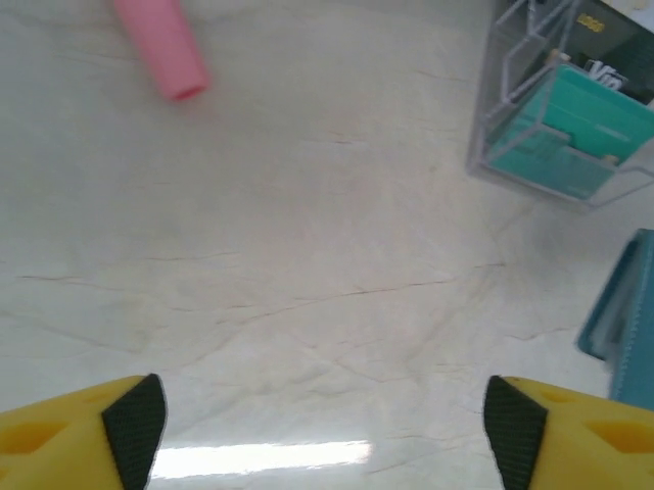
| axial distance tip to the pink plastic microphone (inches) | 4.5 |
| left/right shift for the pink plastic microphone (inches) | left by 2.6 |
